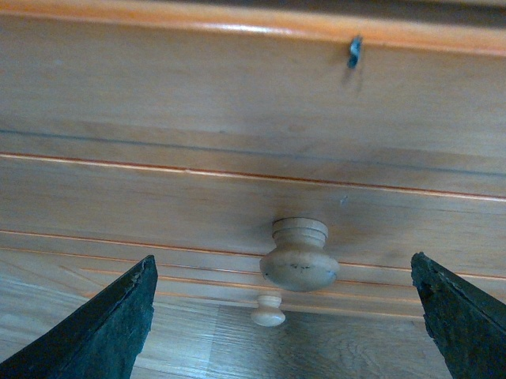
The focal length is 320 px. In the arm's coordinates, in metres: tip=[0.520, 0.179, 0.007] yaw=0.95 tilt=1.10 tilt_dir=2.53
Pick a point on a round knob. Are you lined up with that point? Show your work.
Round knob: at (267, 315)
Spot straight below the gripper: (278, 263)
Gap right in the picture ≈ 0.002 m
Gap up in the picture ≈ 0.015 m, ignoring height (the point only appears below the landing spot because of the viewpoint)
Picture right, in the arm's axes = (cos(yaw), sin(yaw)) = (cos(0.95), sin(0.95)) = (0.582, 0.813)
Picture up, in the arm's axes = (-sin(yaw), cos(yaw)) = (-0.813, 0.582)
Move = gap right × picture right + gap up × picture up = 0.002 × (0.582, 0.813) + 0.015 × (-0.813, 0.582) = (-0.011, 0.010) m
New position = tip + move = (0.520, 0.179) + (-0.011, 0.010) = (0.509, 0.189) m
Distance to move = √((-0.011)² + 0.010²) = 0.015 m
Lined up (within 0.02 m)? 0.015 < 0.02, so yes
